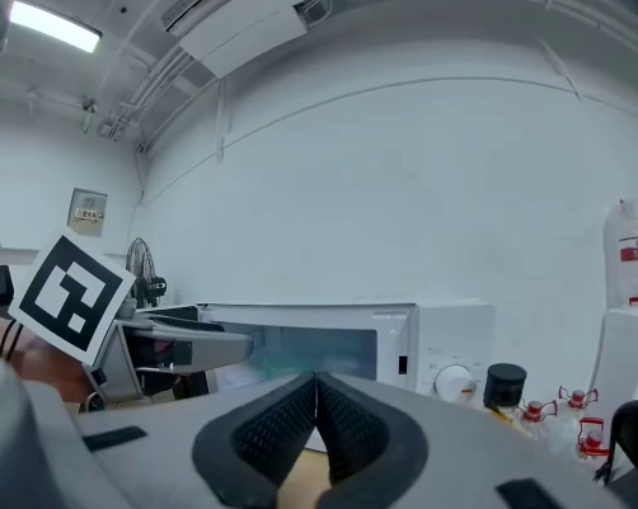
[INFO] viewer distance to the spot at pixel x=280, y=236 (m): 1.033
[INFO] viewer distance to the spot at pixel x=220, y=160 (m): 1.306
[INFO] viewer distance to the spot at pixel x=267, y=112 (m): 1.190
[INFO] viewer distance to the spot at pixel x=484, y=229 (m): 0.667
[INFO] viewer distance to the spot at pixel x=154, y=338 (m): 0.107
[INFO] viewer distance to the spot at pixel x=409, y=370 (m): 0.179
